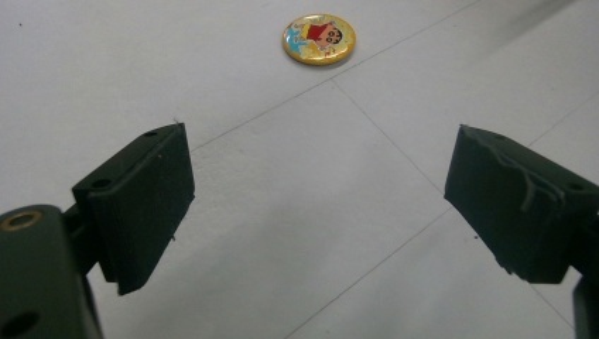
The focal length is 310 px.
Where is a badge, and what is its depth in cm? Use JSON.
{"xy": [321, 37], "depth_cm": 18.0}
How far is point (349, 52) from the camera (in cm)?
17.8
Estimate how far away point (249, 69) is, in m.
0.176
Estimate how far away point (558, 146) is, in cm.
15.4
